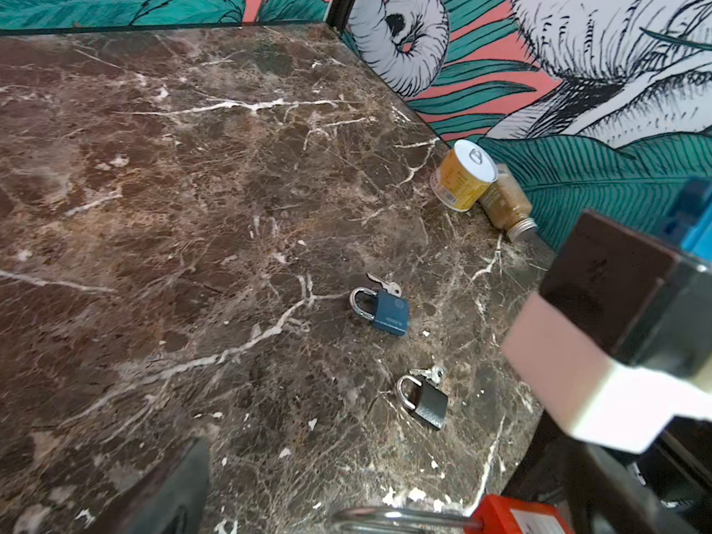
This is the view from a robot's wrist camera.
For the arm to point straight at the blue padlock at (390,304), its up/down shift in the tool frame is 13.1 centimetres down.
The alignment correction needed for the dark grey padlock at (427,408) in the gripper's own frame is 4.4 centimetres to the right and 18.2 centimetres down.
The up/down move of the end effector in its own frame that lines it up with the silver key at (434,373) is 18.3 centimetres down.
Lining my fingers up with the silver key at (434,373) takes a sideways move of 5.6 centimetres to the right.
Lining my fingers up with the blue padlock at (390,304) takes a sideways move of 1.3 centimetres to the right.
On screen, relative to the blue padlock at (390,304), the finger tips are lower.
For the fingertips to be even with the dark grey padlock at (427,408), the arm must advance 17.2 centimetres.
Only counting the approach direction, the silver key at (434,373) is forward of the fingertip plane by 21.1 centimetres.
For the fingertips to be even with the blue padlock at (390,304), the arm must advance 24.7 centimetres.
